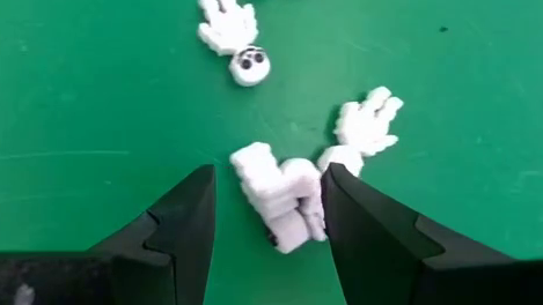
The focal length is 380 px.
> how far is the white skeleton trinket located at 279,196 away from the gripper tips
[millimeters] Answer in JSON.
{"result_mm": 8}
